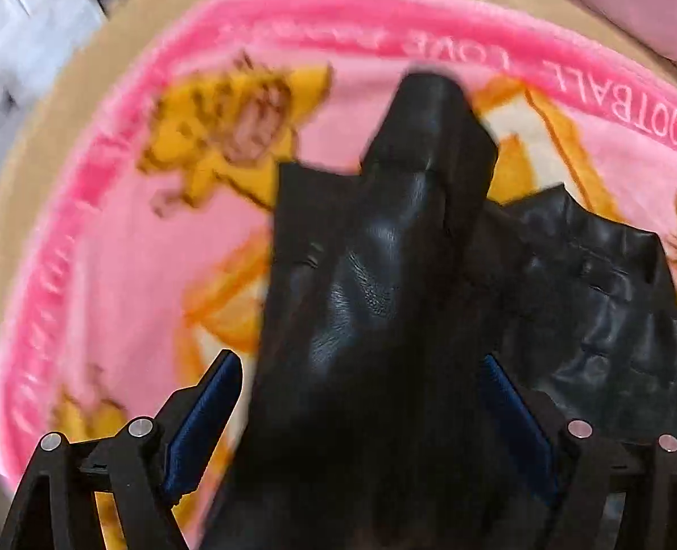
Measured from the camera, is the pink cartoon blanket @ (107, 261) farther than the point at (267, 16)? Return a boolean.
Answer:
false
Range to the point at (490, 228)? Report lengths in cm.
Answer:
22.2 cm
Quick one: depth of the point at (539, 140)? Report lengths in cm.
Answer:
27.5 cm
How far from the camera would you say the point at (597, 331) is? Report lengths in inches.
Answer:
7.6 in
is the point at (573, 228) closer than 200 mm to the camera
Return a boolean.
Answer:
false
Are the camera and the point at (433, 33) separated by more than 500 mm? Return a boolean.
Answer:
false
